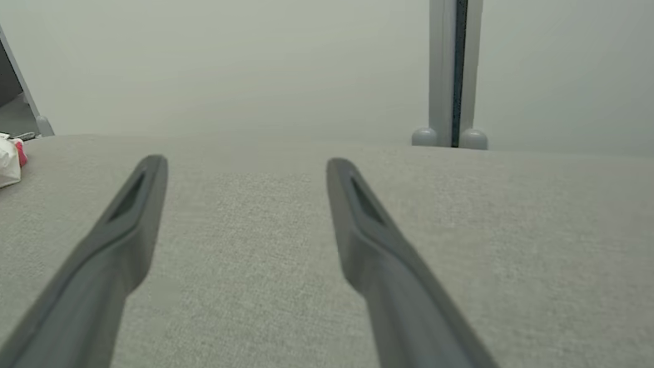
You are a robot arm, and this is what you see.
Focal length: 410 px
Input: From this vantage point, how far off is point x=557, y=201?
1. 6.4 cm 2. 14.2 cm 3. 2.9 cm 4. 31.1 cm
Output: 4
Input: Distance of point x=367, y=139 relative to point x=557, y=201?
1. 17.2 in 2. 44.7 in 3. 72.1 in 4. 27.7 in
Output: 1
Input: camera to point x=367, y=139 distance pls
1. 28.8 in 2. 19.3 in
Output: 1
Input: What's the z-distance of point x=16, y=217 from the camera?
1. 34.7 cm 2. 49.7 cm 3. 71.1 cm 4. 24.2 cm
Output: 1
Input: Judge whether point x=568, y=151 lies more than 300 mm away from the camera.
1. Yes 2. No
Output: 1
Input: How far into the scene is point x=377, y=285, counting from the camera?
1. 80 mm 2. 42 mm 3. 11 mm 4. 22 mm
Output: 1
